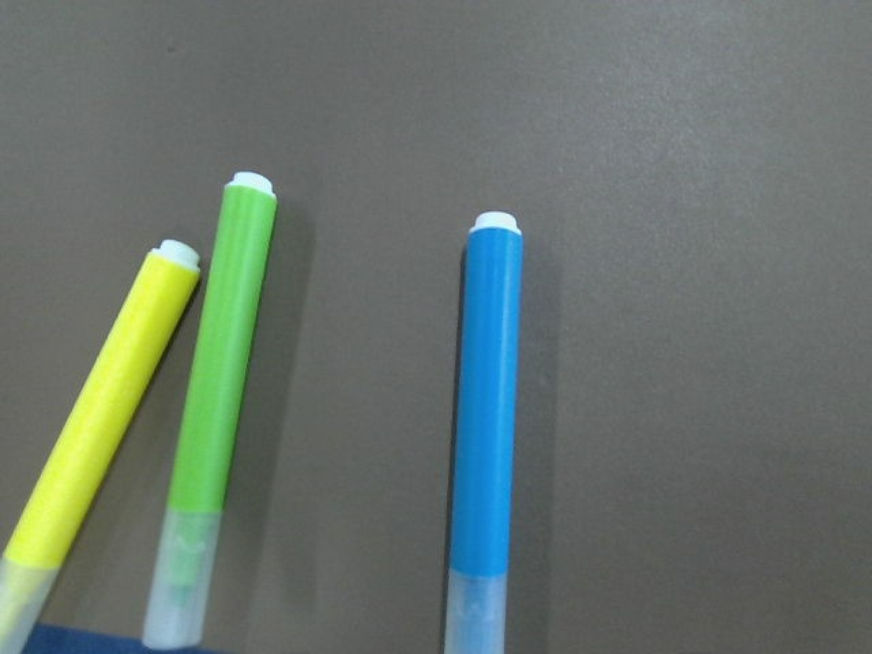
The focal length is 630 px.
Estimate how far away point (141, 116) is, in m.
0.21
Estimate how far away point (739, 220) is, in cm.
18.5
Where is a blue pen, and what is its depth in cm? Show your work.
Position in the image: (495, 248)
Endpoints: (456, 432), (512, 435)
Apparent span = √((512 − 456)² + (435 − 432)²) = 56 px
Physical span ≈ 1.5 cm
Depth = focal length × physical span / apparent span = 630 × 1.5 / 56 = 16.9 cm
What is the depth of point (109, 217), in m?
0.20
